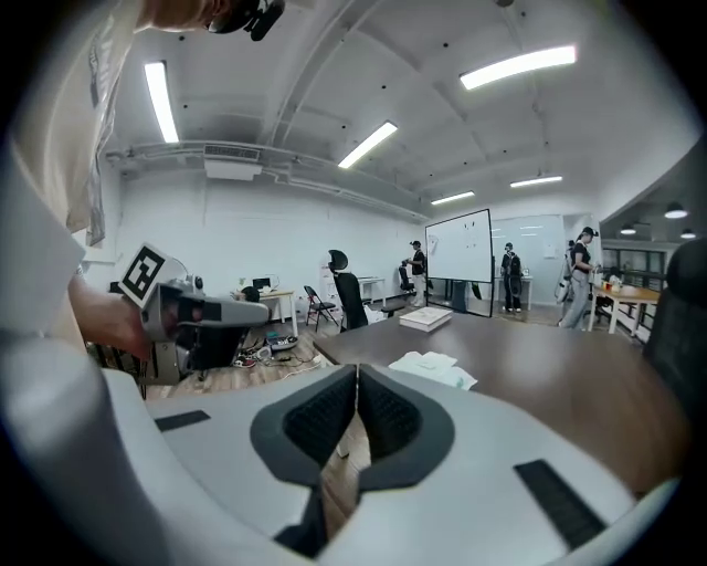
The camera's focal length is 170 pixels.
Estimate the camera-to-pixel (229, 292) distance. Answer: 2.60m
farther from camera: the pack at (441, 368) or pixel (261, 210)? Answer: pixel (261, 210)
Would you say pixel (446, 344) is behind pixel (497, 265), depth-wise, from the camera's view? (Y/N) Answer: N
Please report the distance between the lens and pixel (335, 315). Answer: 3.32m
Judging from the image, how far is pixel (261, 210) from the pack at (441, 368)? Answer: 3.70m
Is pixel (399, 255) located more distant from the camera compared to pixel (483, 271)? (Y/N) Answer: Y
